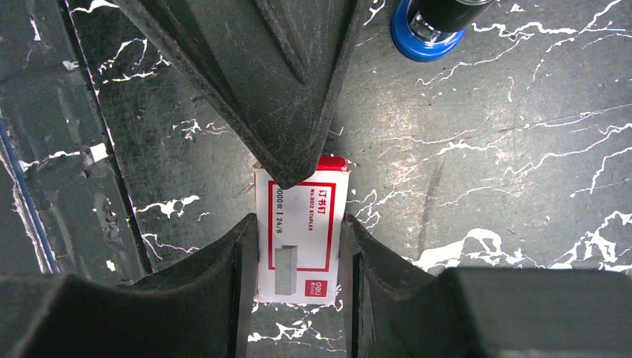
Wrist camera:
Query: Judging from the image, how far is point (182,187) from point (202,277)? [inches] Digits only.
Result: 5.4
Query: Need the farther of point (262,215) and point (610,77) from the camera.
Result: point (610,77)
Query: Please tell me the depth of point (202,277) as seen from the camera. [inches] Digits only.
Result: 2.9
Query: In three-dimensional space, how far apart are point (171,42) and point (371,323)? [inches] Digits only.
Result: 2.8
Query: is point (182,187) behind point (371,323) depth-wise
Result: Yes.
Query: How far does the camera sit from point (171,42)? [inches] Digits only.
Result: 2.7
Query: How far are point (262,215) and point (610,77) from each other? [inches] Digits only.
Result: 7.6
